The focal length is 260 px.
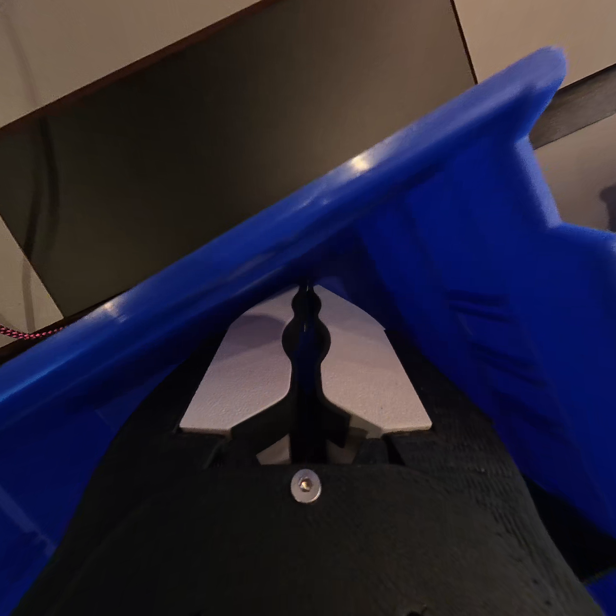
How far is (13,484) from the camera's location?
0.353ft

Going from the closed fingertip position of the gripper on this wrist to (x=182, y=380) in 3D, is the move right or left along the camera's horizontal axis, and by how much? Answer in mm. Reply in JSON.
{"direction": "left", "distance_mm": 36}

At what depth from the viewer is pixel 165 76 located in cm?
12.9

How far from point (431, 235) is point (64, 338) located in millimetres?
98

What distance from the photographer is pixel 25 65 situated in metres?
0.125

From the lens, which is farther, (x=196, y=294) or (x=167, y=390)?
(x=167, y=390)

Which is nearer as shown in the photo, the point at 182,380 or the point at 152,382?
the point at 182,380

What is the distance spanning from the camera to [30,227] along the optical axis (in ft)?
0.448

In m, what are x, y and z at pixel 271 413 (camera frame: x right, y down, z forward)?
(-0.010, 0.028, 0.068)

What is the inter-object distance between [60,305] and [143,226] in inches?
2.56

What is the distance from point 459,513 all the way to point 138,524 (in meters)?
0.056

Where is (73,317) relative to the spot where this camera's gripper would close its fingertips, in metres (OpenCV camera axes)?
(-0.131, 0.015, 0.002)

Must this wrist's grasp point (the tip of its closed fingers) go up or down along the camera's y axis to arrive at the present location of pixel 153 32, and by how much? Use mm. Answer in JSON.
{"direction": "up", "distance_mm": 124}

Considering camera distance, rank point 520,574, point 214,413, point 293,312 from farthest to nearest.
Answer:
point 293,312 > point 214,413 > point 520,574

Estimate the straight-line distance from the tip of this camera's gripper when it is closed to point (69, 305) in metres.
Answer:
0.132

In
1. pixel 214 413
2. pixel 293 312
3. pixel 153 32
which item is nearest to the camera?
pixel 214 413

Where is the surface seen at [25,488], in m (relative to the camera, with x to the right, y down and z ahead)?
(-0.120, 0.077, 0.110)

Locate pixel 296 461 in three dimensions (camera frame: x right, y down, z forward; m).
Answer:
(-0.007, 0.096, 0.161)

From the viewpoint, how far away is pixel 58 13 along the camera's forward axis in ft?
0.401

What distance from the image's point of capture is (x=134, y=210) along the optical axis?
5.42 inches

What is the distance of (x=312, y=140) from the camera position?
0.136 meters

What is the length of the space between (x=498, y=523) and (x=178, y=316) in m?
0.075

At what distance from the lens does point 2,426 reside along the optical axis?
0.067 metres

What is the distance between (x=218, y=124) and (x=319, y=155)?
54 millimetres

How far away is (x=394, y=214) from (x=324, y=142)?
0.226 ft

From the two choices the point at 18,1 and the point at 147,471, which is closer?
the point at 147,471

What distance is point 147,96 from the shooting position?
0.425ft
